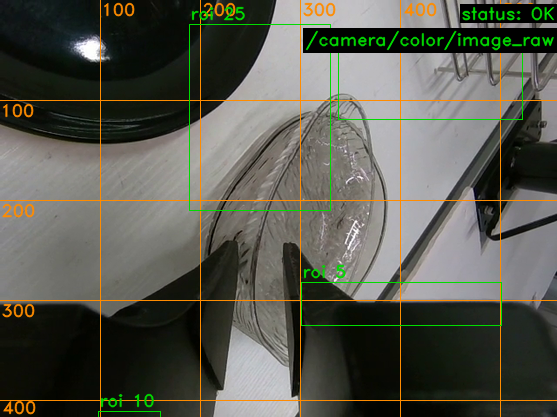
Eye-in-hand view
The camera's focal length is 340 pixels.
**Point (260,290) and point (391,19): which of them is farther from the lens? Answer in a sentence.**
Between point (260,290) and point (391,19), the one lying at greater depth is point (391,19).

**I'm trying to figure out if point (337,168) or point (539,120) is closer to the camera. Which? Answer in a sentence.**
In this photo, of point (337,168) and point (539,120), the one closer to the camera is point (337,168).

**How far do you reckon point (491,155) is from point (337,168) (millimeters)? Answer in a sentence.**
A straight line from point (491,155) to point (337,168) would be 289 millimetres long.

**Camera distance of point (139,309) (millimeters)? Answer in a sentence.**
From the viewpoint of this photo, point (139,309) is 76 millimetres away.

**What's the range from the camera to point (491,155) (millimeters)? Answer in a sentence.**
Point (491,155) lies at roughly 410 millimetres from the camera.

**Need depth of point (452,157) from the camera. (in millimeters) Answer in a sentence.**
The depth at point (452,157) is 355 millimetres.

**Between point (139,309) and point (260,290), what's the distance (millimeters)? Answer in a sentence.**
The actual distance between point (139,309) and point (260,290) is close to 120 millimetres.

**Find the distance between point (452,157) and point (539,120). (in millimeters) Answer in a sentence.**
The 3D distance between point (452,157) and point (539,120) comes to 241 millimetres.

